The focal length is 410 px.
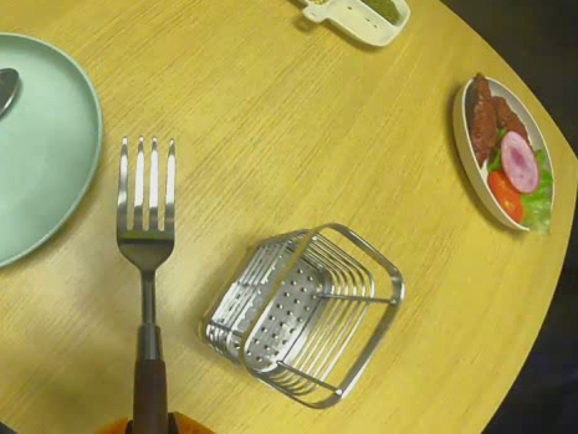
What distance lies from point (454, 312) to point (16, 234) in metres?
0.397

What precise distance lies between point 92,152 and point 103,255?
85 mm

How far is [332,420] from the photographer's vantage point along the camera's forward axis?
315 mm

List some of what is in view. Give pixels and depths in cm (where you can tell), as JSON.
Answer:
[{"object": "wire cutlery holder", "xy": [302, 311]}, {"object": "salad plate", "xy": [507, 154]}, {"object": "pale green plate", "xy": [26, 202], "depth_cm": 23.8}, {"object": "metal fork", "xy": [147, 208]}]

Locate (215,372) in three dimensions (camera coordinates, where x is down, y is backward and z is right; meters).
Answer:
(0.134, -0.284, -0.050)

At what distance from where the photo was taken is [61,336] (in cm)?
23.9

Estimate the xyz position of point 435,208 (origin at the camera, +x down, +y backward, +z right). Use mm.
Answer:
(-13, -395, 150)

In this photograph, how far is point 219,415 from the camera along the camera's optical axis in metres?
0.279

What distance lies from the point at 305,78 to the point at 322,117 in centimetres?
4.6

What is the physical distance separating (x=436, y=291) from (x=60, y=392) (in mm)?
345

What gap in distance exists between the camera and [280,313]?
30.4 centimetres

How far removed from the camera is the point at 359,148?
1.216 ft

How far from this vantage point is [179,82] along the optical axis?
0.316 meters

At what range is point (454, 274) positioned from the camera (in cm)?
39.1

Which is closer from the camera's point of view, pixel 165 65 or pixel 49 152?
pixel 49 152

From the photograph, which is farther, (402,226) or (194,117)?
(402,226)

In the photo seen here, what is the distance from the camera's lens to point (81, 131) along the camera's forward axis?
258 mm

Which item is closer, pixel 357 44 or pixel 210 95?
pixel 210 95
